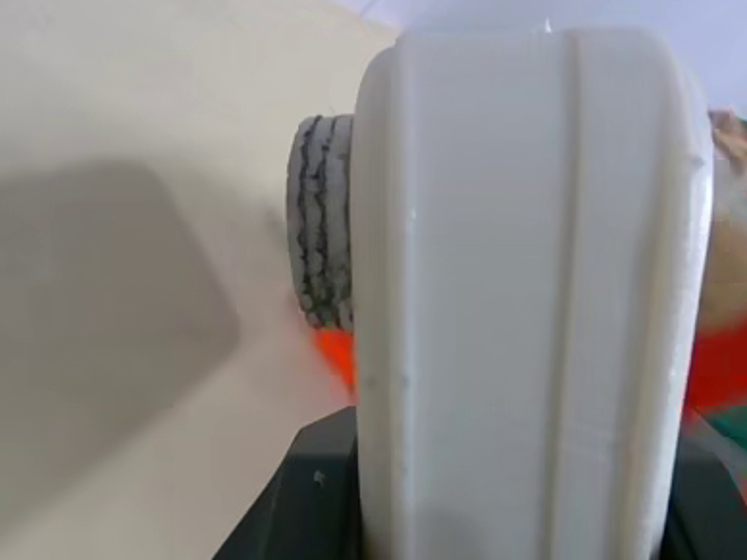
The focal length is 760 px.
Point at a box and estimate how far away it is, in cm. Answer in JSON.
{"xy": [528, 397], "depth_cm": 6.3}
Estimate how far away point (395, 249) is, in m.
0.06
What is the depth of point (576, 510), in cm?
6.4
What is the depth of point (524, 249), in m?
0.06
